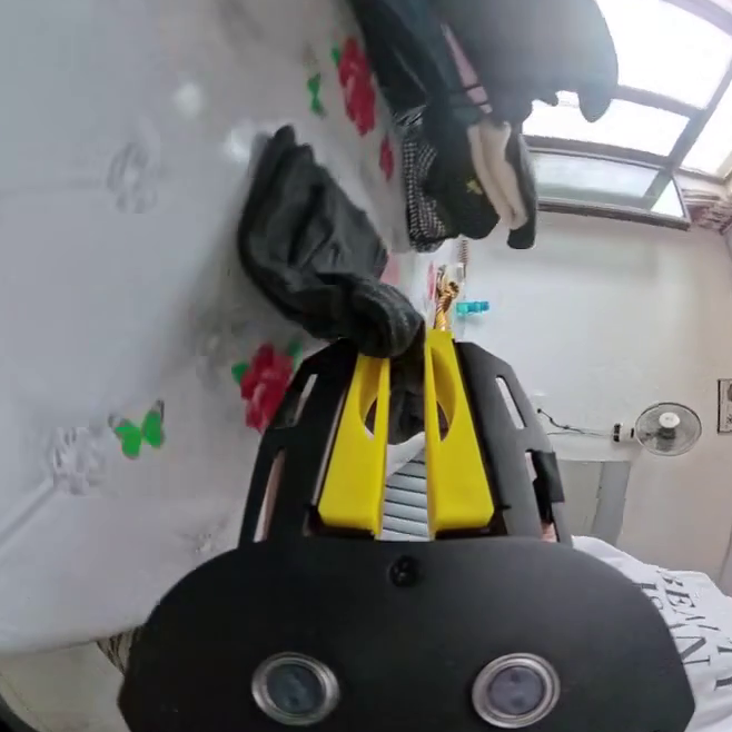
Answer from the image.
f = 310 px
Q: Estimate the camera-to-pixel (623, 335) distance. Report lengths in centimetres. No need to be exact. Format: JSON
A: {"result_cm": 163}
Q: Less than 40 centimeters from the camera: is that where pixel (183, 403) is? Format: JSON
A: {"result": true}
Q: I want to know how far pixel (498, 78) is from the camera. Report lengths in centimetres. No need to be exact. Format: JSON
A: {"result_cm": 29}
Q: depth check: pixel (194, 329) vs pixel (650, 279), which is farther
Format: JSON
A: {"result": "pixel (650, 279)"}
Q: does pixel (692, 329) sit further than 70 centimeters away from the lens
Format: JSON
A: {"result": true}
